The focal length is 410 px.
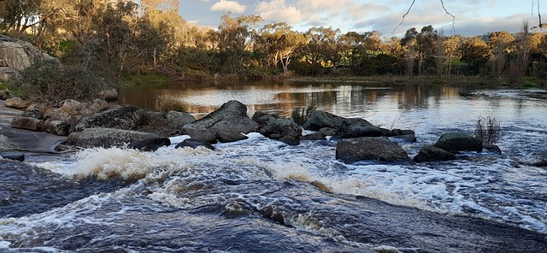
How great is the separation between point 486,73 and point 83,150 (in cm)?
6036

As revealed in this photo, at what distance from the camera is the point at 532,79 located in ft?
168

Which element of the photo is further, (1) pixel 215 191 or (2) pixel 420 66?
(2) pixel 420 66

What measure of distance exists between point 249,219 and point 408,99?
2823 cm

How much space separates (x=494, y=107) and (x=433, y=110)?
4758 millimetres

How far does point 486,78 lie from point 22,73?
2120 inches

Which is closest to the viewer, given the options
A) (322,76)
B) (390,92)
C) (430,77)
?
(390,92)

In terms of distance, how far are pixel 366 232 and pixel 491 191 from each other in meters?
3.91

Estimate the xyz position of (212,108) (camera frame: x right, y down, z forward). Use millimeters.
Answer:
(-3909, -1176, 26266)

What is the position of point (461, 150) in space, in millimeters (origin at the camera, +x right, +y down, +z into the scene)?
(5522, 717, 12086)

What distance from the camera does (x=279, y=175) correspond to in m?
8.85

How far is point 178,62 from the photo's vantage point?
75312 mm

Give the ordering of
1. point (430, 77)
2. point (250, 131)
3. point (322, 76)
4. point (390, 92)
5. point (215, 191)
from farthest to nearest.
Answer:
point (322, 76) > point (430, 77) > point (390, 92) > point (250, 131) > point (215, 191)

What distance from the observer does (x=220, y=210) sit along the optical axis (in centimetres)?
641

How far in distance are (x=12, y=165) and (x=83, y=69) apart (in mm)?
14952

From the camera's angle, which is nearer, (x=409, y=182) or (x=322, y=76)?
(x=409, y=182)

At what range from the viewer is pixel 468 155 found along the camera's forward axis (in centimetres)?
1148

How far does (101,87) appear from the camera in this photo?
24.0 m

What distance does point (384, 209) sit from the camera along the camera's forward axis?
6770 mm

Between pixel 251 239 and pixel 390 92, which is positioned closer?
pixel 251 239

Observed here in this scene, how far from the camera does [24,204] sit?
668cm

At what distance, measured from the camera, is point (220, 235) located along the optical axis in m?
5.37

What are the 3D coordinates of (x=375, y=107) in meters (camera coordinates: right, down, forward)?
(6.53, -1.23, 26.23)
